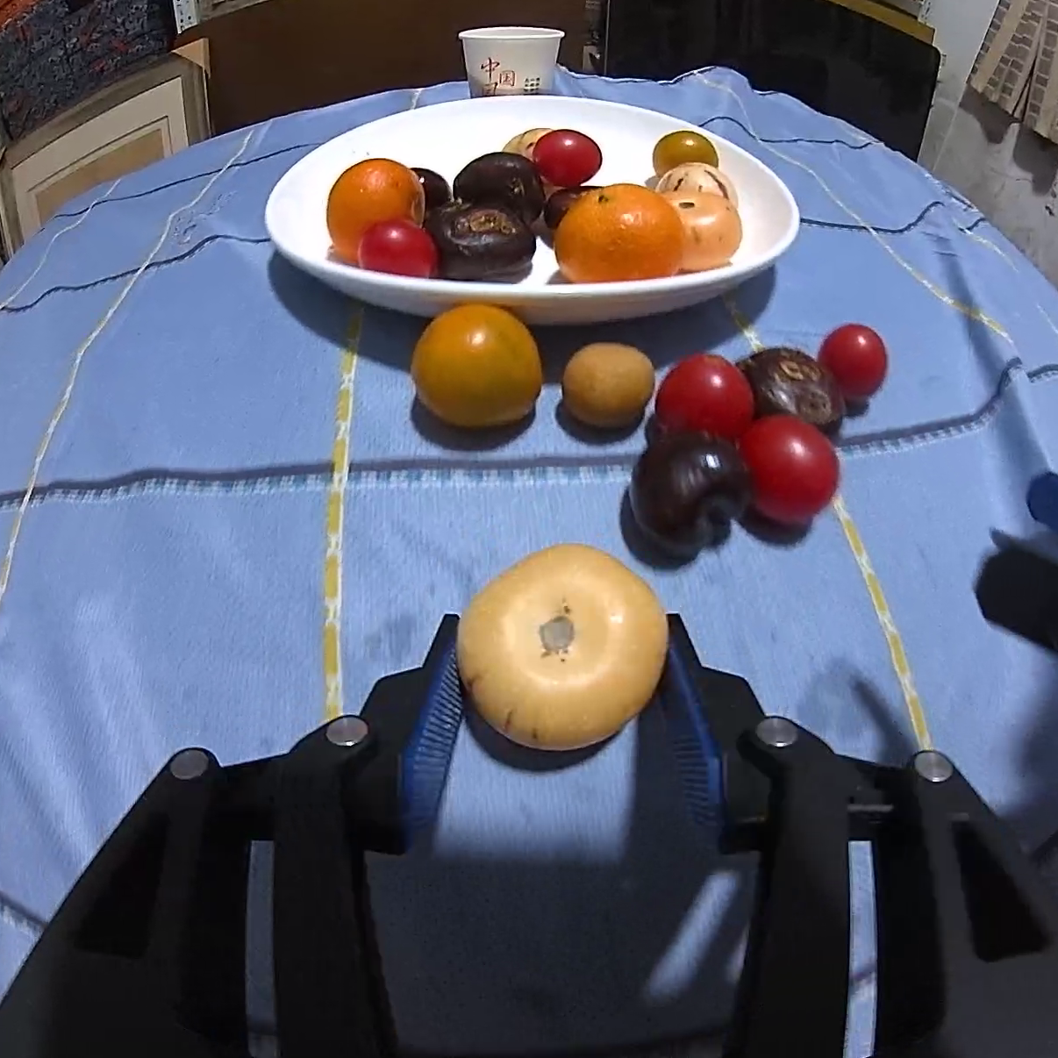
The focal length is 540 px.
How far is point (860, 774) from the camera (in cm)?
6.7
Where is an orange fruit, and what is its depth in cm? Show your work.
Location: (477, 364)
Edge pixels: (411, 366), (542, 366)
Size in pixels = 542 - 411 = 131 px
Real size ≈ 3.7 cm
Depth = focal length · real size / size in pixels = 540 · 3.7 / 131 = 15.3 cm
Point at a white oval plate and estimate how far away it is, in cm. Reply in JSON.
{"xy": [769, 212], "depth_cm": 22.3}
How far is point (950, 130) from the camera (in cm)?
98.1
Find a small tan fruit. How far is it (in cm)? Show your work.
Location: (608, 383)
Edge pixels: (561, 386), (654, 386)
Size in pixels = 654 - 561 = 93 px
Real size ≈ 2.8 cm
Depth = focal length · real size / size in pixels = 540 · 2.8 / 93 = 16.3 cm
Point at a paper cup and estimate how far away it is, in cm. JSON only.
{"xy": [511, 60], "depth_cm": 26.8}
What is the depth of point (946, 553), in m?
0.15
